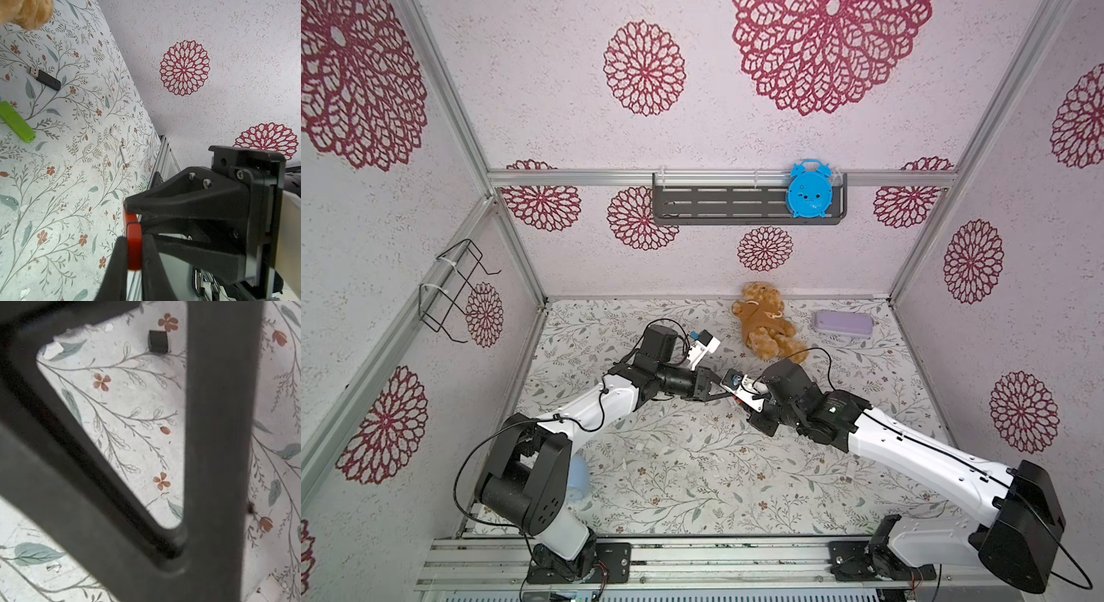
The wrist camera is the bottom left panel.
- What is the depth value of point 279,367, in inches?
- 13.9 inches
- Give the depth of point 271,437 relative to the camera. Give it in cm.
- 32.7 centimeters
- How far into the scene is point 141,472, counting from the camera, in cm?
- 29.1 centimeters
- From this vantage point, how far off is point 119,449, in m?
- 0.294 meters
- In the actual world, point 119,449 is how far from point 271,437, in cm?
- 12.9 centimeters
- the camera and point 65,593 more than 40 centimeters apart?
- Nope
